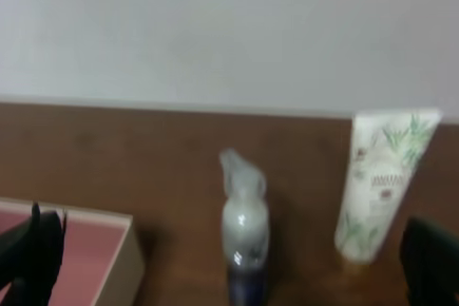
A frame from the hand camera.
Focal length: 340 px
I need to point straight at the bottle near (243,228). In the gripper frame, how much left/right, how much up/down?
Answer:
right 0.9 cm, down 14.0 cm
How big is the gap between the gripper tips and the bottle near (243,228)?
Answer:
21.0 cm
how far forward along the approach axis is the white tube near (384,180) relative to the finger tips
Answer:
19.3 cm
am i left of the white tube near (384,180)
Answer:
yes
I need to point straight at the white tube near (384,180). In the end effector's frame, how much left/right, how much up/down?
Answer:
right 14.2 cm, down 11.6 cm
